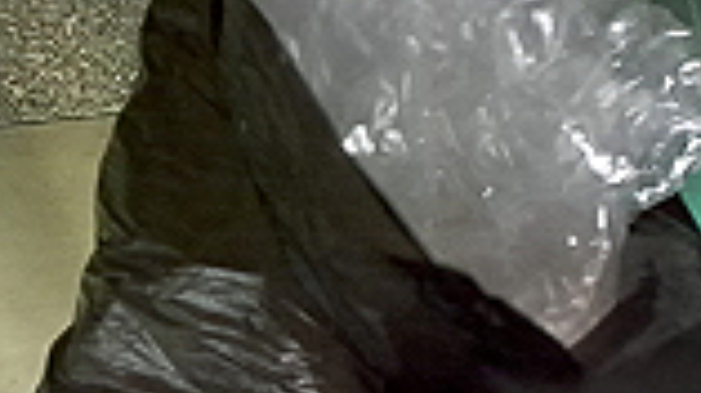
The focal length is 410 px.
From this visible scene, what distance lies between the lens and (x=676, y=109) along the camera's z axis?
12.8cm

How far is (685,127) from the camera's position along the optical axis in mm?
129

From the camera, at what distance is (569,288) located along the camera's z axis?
128mm

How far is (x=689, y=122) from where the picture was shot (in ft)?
0.424
